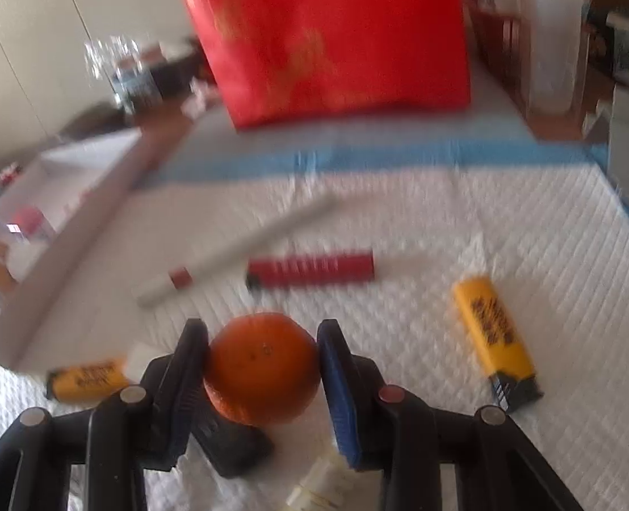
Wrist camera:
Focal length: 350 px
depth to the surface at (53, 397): 17 cm.
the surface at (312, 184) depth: 28 cm.
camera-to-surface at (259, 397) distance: 9 cm.
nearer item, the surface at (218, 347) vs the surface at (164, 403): The surface at (164, 403).
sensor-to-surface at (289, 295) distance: 21 cm.
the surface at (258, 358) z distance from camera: 10 cm.
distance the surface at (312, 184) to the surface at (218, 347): 20 cm.
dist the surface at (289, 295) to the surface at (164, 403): 14 cm.
